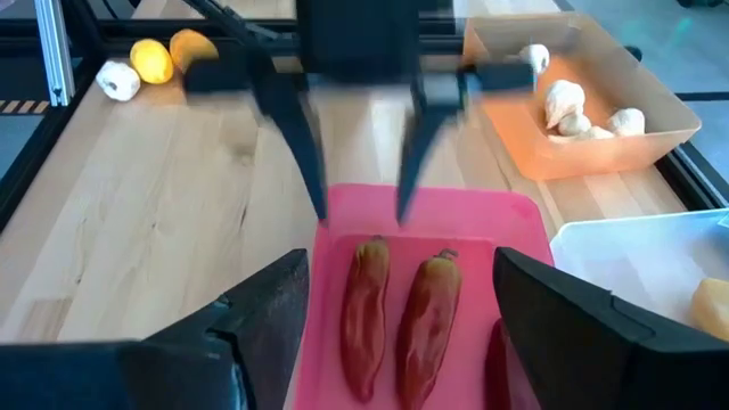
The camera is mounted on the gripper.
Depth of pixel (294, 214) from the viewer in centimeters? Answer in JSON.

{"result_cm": 38.0}

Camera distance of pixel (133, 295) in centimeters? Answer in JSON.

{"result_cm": 32.1}

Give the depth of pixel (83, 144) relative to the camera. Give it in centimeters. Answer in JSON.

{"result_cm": 43.0}

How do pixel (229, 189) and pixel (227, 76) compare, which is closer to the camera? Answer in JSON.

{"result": "pixel (227, 76)"}

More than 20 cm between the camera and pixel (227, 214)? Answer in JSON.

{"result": true}

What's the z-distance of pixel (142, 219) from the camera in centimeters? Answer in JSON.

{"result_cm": 36.9}

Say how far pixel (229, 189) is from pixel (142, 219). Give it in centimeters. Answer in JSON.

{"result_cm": 8.8}

